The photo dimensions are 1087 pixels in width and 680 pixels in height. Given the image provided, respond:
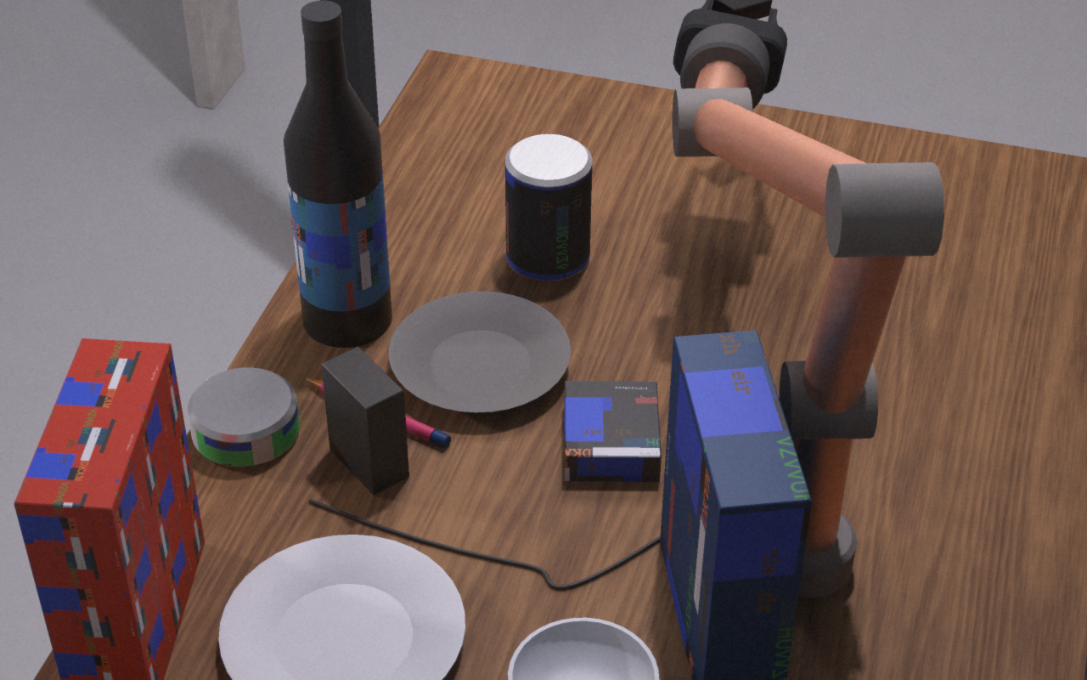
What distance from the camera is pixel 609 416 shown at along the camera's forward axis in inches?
57.09

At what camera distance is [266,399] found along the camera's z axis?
1.454 meters

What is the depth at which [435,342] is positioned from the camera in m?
1.549

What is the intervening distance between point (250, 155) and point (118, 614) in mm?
2173

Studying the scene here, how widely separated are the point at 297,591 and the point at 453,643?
12.8 centimetres

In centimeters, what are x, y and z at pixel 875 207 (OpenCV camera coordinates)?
(18.7, -7.4, 104.7)

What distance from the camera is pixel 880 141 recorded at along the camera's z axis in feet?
5.838

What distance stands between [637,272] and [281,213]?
5.401ft

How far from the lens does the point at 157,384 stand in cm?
122.9

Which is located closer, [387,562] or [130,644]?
[130,644]

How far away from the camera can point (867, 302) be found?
1120 millimetres

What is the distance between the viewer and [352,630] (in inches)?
51.96

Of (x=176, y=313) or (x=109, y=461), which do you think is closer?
(x=109, y=461)

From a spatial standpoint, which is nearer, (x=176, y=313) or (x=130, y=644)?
(x=130, y=644)

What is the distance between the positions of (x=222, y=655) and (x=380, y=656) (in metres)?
0.109

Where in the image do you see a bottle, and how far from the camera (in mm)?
(336,195), 1448 mm

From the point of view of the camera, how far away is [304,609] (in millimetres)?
1334

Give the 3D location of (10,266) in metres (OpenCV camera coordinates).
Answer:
(-0.880, -0.121, 3.070)
